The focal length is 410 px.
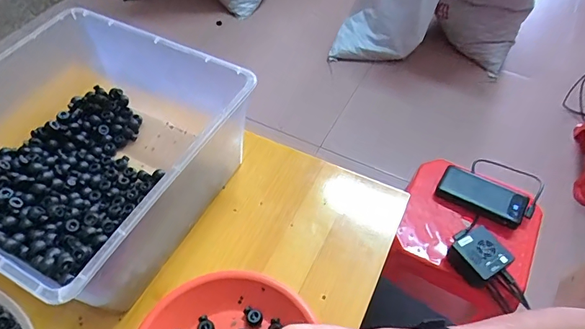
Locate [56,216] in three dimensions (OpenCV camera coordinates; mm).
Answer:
(-270, 60, 471)

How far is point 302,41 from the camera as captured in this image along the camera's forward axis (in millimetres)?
1437

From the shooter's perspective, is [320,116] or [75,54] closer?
[75,54]

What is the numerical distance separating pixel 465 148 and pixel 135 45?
1.27 metres

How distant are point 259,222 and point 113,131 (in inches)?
9.83

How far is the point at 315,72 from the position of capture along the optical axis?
1503 millimetres

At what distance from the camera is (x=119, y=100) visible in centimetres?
60.2

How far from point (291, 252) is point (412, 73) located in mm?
952

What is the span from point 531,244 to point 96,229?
2.298 feet

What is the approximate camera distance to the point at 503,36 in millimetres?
1310

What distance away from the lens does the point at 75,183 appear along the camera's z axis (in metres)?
0.51

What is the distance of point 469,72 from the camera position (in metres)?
1.25

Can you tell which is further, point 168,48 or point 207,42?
point 207,42

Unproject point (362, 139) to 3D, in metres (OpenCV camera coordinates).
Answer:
(0.265, -0.094, 1.551)

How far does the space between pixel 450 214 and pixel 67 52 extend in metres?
0.68

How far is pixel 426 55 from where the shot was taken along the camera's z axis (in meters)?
1.26

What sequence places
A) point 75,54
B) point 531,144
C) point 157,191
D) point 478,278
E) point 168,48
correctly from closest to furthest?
point 157,191, point 168,48, point 75,54, point 478,278, point 531,144

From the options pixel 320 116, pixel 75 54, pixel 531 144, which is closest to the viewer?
pixel 75 54

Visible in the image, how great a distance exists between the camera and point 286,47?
148.5cm

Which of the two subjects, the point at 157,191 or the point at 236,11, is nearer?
the point at 157,191

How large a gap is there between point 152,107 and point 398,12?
1.00 meters

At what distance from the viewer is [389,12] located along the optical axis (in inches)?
50.73

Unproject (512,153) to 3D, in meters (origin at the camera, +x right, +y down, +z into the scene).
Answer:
(0.762, -0.039, 1.425)
